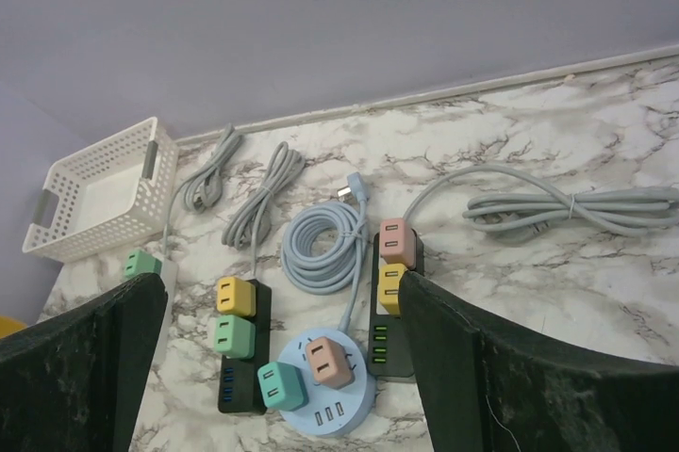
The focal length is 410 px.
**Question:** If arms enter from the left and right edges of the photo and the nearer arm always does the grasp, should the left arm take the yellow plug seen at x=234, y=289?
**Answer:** Yes

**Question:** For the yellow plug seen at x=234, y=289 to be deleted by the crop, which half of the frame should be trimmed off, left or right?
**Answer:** Left

